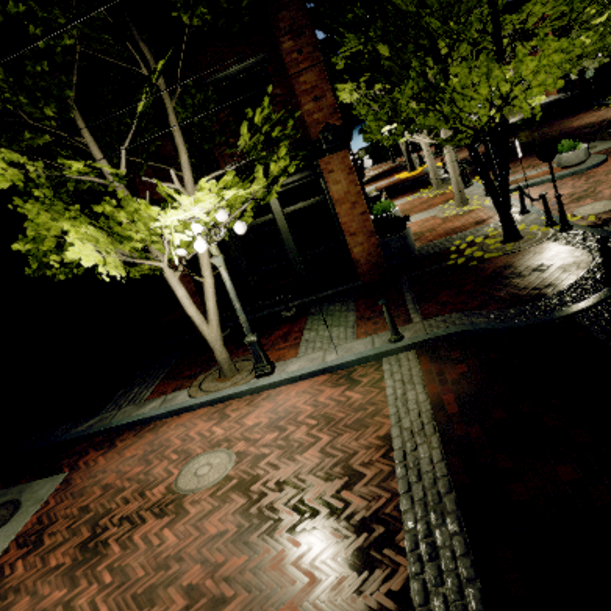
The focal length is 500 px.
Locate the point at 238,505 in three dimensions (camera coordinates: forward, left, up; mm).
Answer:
(6748, 933, -2681)

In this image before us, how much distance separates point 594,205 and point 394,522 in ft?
37.0

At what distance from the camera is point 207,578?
5695 mm

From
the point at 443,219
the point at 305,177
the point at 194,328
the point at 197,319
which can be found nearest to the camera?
the point at 197,319

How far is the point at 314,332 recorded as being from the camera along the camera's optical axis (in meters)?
11.5

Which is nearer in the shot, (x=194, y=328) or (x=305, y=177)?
(x=305, y=177)

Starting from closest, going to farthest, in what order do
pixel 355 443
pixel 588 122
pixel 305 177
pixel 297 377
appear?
pixel 355 443 < pixel 297 377 < pixel 305 177 < pixel 588 122

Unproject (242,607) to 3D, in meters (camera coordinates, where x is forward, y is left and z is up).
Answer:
(5.17, 0.66, -3.08)

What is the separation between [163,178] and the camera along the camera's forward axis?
13.5 meters

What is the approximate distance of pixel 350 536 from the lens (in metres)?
5.59

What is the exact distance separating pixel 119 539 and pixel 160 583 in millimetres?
1379

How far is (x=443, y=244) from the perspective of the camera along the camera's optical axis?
14.5m

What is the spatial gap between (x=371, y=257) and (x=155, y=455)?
7477mm

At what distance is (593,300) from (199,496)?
6.99 metres

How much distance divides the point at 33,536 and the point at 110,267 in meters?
4.49

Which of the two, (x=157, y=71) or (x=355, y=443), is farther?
(x=157, y=71)

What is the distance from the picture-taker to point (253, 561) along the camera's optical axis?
571cm

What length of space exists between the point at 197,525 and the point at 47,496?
3.95 meters

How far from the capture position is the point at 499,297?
32.8 ft

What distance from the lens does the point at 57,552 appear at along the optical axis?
7.13m

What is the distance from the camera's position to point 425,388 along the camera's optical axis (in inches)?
311

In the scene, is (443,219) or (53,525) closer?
(53,525)

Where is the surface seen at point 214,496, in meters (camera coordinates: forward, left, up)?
(7.13, 1.32, -2.71)
